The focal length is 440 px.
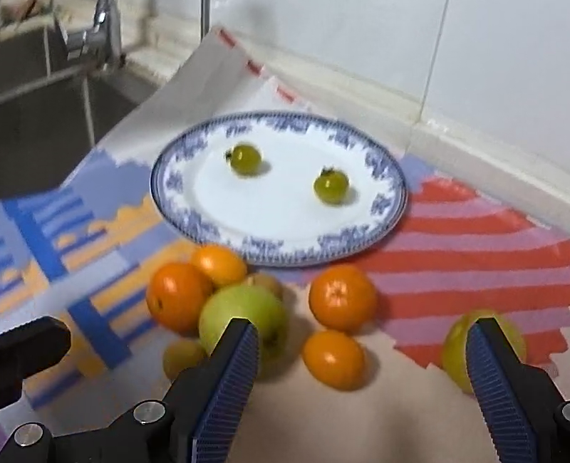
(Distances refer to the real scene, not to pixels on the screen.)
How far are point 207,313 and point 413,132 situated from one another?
0.273m

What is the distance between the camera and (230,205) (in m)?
0.355

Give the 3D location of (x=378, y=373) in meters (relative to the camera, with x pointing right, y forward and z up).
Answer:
(0.053, 0.245, -0.084)

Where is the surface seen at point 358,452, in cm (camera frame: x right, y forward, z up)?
(3.4, 20.7, -11.6)

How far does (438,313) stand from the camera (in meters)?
0.280

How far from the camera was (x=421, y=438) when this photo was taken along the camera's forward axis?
21.2 centimetres

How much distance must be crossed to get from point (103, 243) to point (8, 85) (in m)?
0.826

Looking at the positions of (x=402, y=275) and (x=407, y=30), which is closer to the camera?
(x=402, y=275)

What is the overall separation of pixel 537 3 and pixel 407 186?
200 millimetres

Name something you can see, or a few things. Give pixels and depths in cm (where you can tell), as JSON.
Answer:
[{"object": "steel sink", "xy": [1, 117], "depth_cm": 55.8}, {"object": "blue-patterned white plate", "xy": [214, 210], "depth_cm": 34.8}, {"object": "big green apple", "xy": [243, 313]}]

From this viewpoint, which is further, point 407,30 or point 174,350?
point 407,30

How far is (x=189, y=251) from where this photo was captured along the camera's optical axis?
0.314m

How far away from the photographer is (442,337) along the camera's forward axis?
0.264 meters

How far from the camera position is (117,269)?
296 mm

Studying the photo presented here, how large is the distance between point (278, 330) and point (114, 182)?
0.229 metres

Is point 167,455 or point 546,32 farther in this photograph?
point 546,32

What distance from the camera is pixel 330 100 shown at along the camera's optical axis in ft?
1.487

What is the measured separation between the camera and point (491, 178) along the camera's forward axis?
1.182 ft
